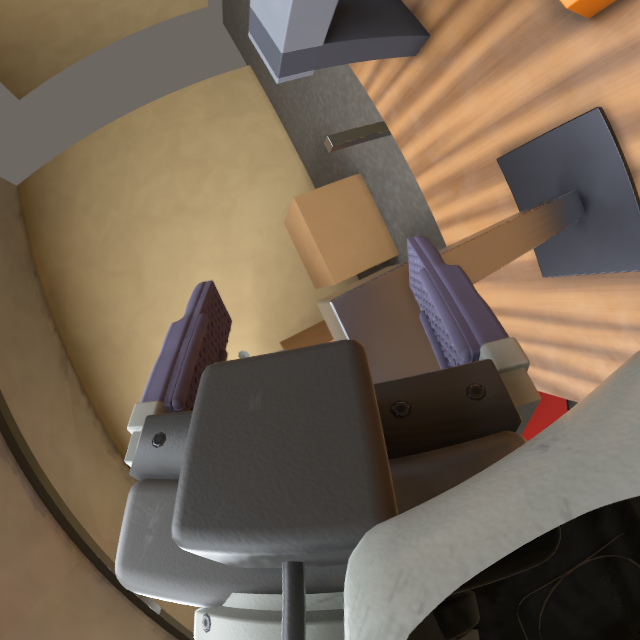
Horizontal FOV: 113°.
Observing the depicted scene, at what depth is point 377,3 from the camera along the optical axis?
272 millimetres

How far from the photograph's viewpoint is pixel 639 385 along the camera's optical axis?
15mm

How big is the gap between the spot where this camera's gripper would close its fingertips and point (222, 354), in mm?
56

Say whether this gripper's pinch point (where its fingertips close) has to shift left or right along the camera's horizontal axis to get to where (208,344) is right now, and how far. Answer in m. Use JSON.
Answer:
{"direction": "left", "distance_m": 0.045}

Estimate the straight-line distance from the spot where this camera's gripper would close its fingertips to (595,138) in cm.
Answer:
29.7

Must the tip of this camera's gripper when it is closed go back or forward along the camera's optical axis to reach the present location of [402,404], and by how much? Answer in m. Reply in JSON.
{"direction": "back", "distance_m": 0.089}

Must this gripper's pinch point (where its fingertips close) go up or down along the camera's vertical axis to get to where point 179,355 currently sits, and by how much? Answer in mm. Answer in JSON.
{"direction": "down", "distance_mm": 32}

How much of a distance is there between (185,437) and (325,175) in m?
3.109

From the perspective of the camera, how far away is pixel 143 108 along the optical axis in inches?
110.99

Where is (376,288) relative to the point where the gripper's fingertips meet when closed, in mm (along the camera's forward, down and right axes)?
(32, 0, 37)

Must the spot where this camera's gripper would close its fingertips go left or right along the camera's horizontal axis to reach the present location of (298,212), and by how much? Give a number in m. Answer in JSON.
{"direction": "left", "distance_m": 0.149}

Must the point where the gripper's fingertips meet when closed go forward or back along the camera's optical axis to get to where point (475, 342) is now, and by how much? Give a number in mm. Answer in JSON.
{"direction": "back", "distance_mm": 68}

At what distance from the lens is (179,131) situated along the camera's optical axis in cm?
293.8

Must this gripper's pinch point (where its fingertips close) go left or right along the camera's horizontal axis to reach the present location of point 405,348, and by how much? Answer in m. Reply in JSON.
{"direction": "right", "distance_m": 0.056}

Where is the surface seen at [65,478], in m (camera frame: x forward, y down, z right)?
(1.908, 1.345, -2.160)

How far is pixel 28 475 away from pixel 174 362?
8.973ft

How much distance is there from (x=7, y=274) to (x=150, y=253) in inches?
63.56

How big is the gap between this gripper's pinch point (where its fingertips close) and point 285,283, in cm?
314.4

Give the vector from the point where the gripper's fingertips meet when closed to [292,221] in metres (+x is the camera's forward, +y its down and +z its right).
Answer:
(2.349, -0.771, -0.217)

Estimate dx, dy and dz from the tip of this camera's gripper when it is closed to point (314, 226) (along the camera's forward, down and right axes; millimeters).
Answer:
(2023, -630, -35)
